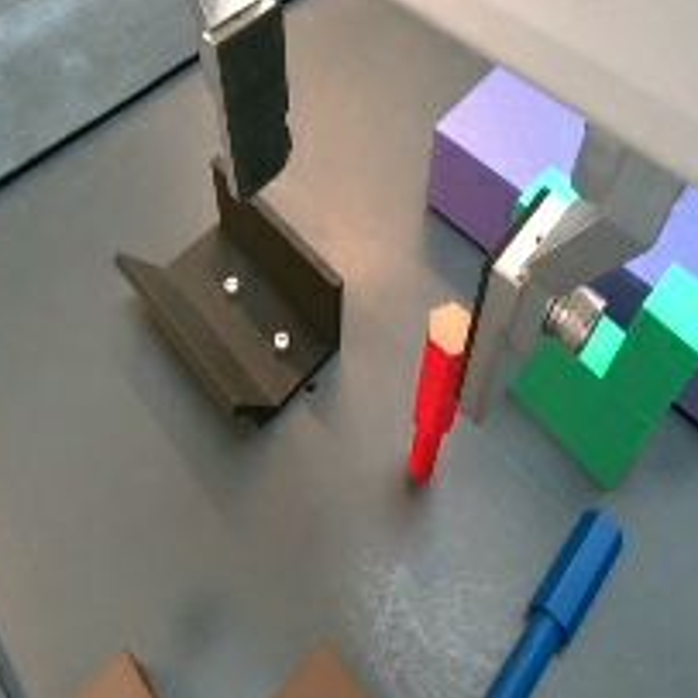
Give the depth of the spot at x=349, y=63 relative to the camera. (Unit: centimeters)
Its depth is about 49.7 centimeters.
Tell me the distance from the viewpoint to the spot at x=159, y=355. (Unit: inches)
Its depth is about 13.6 inches.
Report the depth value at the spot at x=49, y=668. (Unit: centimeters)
25.8 centimeters, roughly.
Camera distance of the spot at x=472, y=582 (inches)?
Roughly 11.3 inches from the viewpoint.
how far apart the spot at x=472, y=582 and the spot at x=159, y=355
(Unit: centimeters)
Somewhere around 21.9 centimeters.
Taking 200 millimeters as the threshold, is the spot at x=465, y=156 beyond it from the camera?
Yes.
